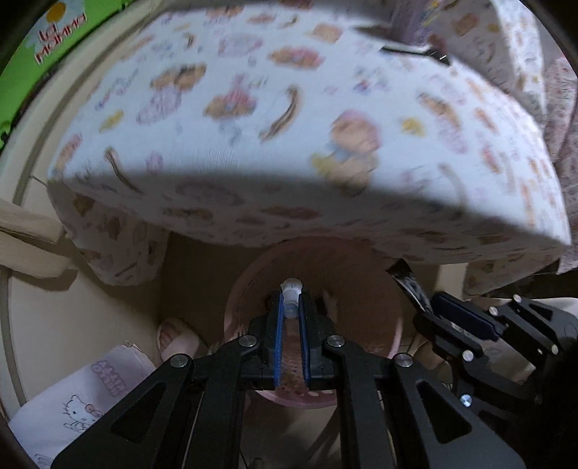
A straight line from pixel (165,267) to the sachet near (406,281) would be 49.5 centimetres long.
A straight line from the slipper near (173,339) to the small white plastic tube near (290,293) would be 40.9 centimetres long.
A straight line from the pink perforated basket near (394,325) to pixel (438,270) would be 35.1 centimetres long.
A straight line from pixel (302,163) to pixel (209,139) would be 4.0 centimetres long.
